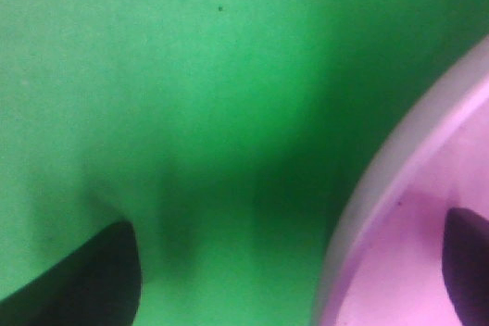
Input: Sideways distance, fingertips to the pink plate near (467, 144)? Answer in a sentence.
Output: With respect to the gripper tips, the lateral displacement of the pink plate near (467, 144) is 4.4 centimeters to the right.
